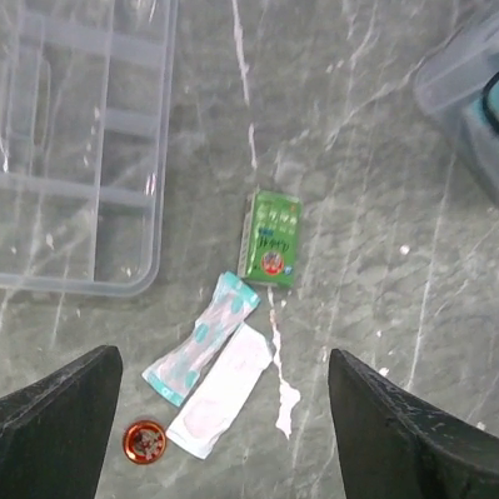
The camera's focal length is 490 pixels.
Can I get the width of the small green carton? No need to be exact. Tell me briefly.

About 35 millimeters across.

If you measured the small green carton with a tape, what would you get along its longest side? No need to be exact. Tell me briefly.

About 58 millimeters, I think.

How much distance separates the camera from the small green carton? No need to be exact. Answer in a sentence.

That's 310 millimeters.

